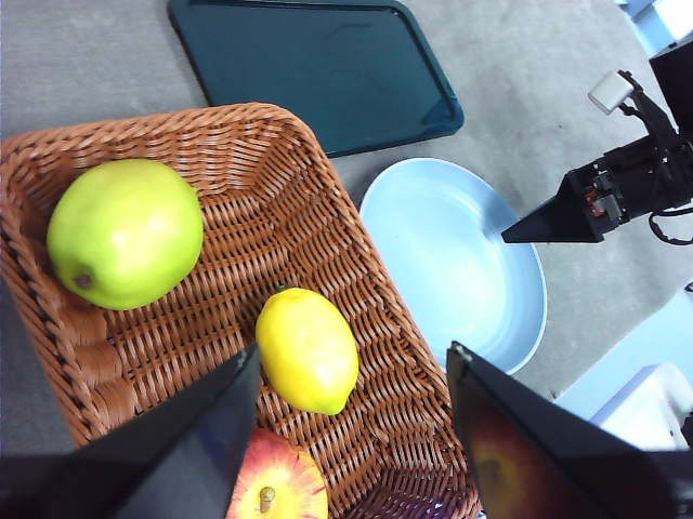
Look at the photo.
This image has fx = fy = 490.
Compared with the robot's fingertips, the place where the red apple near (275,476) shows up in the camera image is lower.
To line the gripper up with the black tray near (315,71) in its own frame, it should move 36 millimetres left and 76 millimetres up.
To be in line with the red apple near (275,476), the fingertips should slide 37 millimetres left.
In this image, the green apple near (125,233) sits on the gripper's left.
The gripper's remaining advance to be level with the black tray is 369 millimetres.
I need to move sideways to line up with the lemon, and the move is 26 millimetres left.
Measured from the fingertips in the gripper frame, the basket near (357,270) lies 2 millimetres right, 52 millimetres down and 195 millimetres forward.
